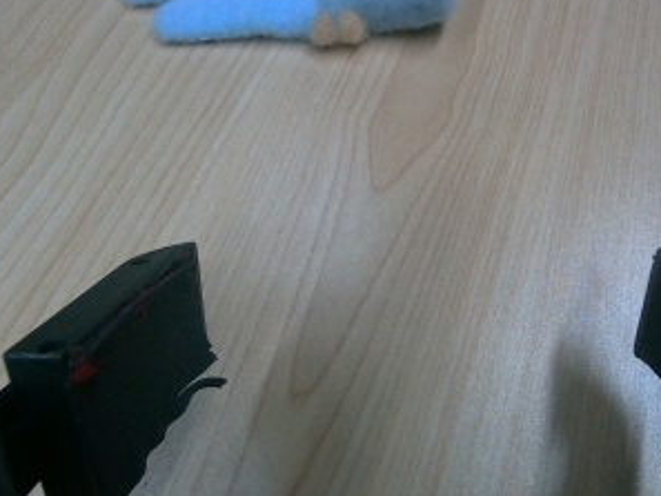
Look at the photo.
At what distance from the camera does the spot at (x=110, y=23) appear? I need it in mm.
189 millimetres
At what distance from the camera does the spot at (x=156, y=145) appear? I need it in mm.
155 millimetres
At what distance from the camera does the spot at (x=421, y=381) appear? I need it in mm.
108 millimetres
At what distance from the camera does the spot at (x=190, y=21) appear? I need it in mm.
172 millimetres
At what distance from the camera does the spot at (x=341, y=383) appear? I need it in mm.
111 millimetres
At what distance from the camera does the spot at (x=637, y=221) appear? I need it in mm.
118 millimetres
